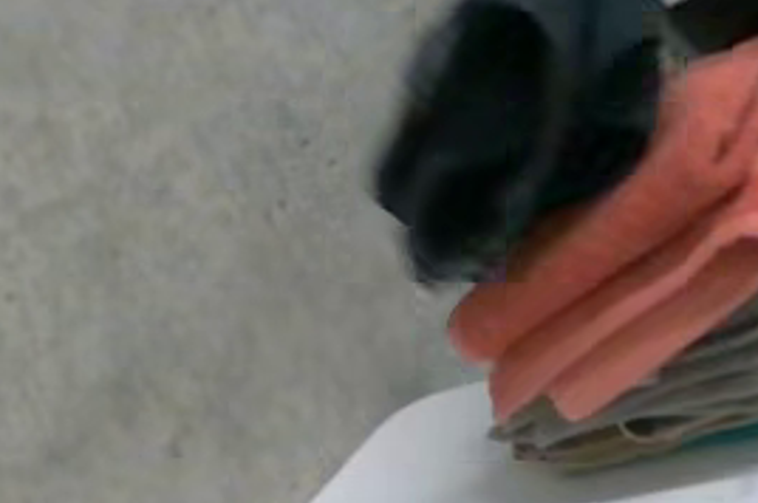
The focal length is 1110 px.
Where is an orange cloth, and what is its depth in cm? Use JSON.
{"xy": [617, 286], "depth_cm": 56.2}
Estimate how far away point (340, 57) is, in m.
1.08
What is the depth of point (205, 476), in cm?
81.4
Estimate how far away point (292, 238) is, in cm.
95.7
